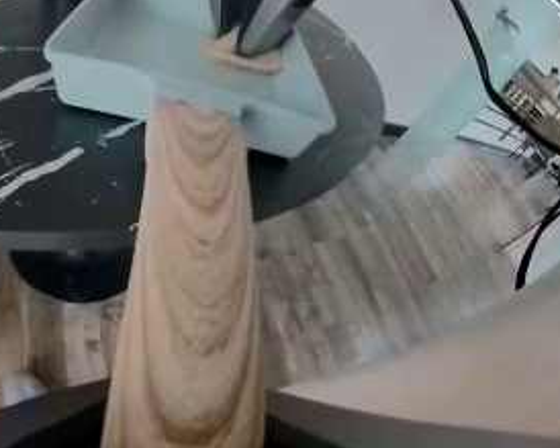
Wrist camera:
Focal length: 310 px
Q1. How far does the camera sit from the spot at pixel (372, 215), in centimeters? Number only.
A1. 141.5

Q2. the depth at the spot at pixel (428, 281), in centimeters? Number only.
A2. 136.4

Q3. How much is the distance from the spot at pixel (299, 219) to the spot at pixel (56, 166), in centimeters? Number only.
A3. 107.7

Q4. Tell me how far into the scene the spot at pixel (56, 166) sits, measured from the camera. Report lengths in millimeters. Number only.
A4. 115

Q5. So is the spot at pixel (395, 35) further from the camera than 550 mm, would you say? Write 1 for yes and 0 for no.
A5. 1

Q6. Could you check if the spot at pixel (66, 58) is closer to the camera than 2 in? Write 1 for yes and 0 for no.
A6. 0

